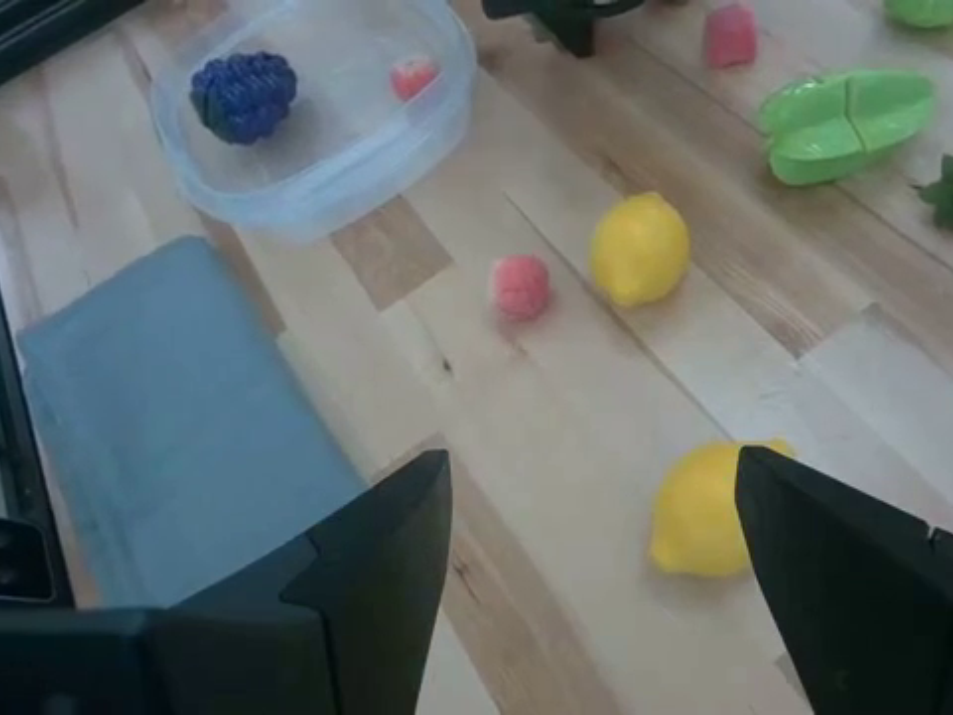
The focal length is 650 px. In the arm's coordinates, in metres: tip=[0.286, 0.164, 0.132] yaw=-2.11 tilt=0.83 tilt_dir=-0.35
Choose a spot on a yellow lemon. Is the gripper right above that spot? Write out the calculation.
Yellow lemon: at (640, 257)
Going straight down, the gripper lands at: (642, 582)
Offset right in the picture ≈ 0.009 m
Offset up in the picture ≈ 0.124 m
Picture right, in the arm's axes = (cos(yaw), sin(yaw)) = (cos(-2.11), sin(-2.11)) = (-0.513, -0.858)
Picture up, in the arm's axes = (-sin(yaw), cos(yaw)) = (0.858, -0.513)
Move = offset right × picture right + offset up × picture up = 0.009 × (-0.513, -0.858) + 0.124 × (0.858, -0.513) = (0.102, -0.071) m
Goal = tip + move = (0.286, 0.164) + (0.102, -0.071) = (0.388, 0.093) m
Length of the move = √(0.102² + (-0.071)²) = 0.124 m
Lined up (within 0.02 m)? 0.124 ≥ 0.02, so no
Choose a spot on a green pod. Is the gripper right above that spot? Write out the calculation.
Green pod: at (838, 118)
Going straight down, the gripper lands at: (642, 582)
Offset right in the picture ≈ 0.099 m
Offset up in the picture ≈ 0.186 m
Picture right, in the arm's axes = (cos(yaw), sin(yaw)) = (cos(-2.11), sin(-2.11)) = (-0.513, -0.858)
Picture up, in the arm's axes = (-sin(yaw), cos(yaw)) = (0.858, -0.513)
Move = offset right × picture right + offset up × picture up = 0.099 × (-0.513, -0.858) + 0.186 × (0.858, -0.513) = (0.109, -0.180) m
Goal = tip + move = (0.286, 0.164) + (0.109, -0.180) = (0.395, -0.016) m
Length of the move = √(0.109² + (-0.180)²) = 0.210 m
Lined up (within 0.02 m)? 0.210 ≥ 0.02, so no
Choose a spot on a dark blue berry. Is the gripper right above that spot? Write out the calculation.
Dark blue berry: at (243, 92)
Going straight down, the gripper lands at: (642, 582)
Offset right in the picture ≈ -0.205 m
Offset up in the picture ≈ 0.265 m
Picture right, in the arm's axes = (cos(yaw), sin(yaw)) = (cos(-2.11), sin(-2.11)) = (-0.513, -0.858)
Picture up, in the arm's axes = (-sin(yaw), cos(yaw)) = (0.858, -0.513)
Move = offset right × picture right + offset up × picture up = -0.205 × (-0.513, -0.858) + 0.265 × (0.858, -0.513) = (0.333, 0.040) m
Goal = tip + move = (0.286, 0.164) + (0.333, 0.040) = (0.619, 0.204) m
Length of the move = √(0.333² + 0.040²) = 0.335 m
Lined up (within 0.02 m)? 0.335 ≥ 0.02, so no
